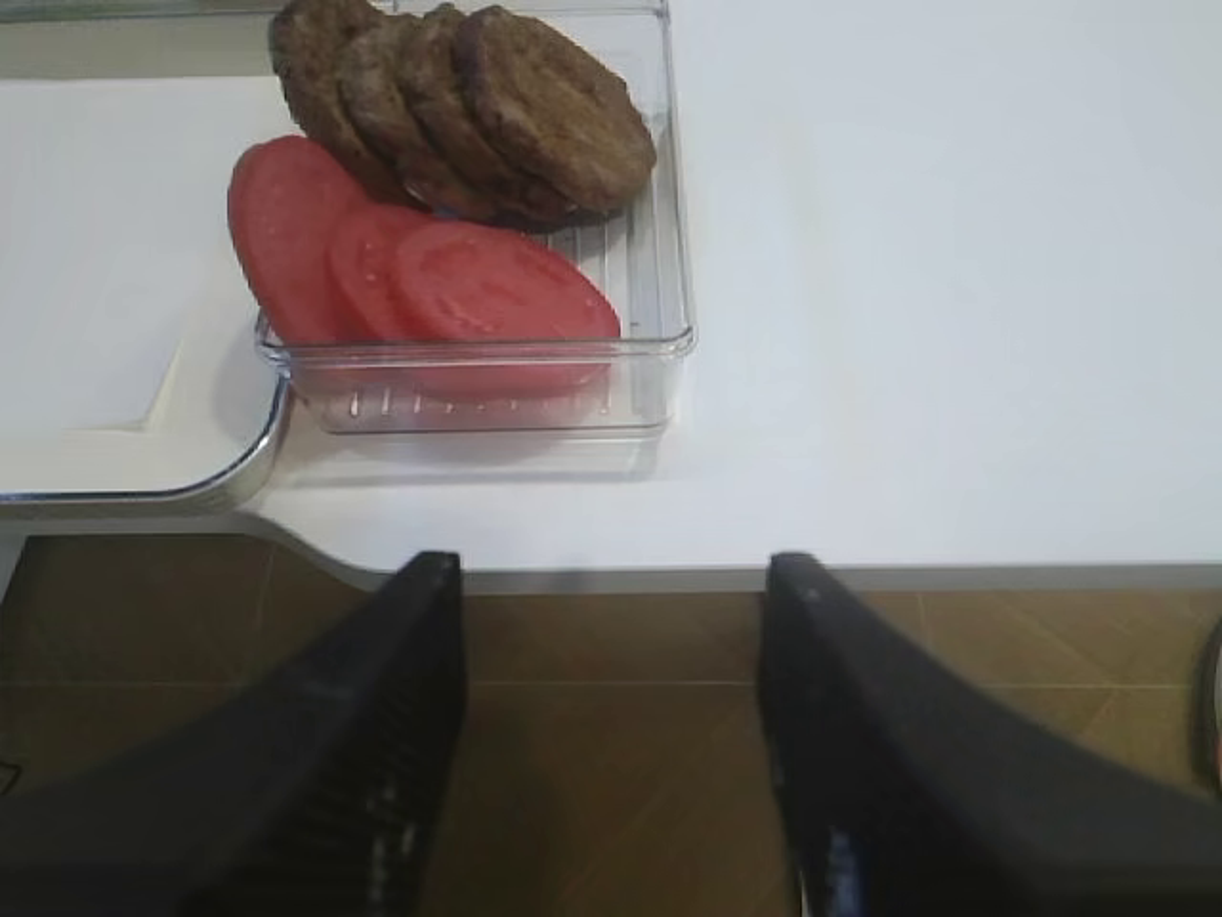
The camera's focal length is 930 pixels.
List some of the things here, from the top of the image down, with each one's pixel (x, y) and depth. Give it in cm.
brown burger patty: [306, 37], 32.9 cm
brown burger patty: [428, 81], 32.9 cm
brown burger patty: [371, 96], 32.6 cm
brown burger patty: [541, 100], 34.9 cm
red tomato slice: [287, 197], 29.4 cm
red tomato slice: [363, 243], 30.8 cm
clear plastic container: [636, 258], 36.6 cm
red tomato slice: [457, 281], 30.6 cm

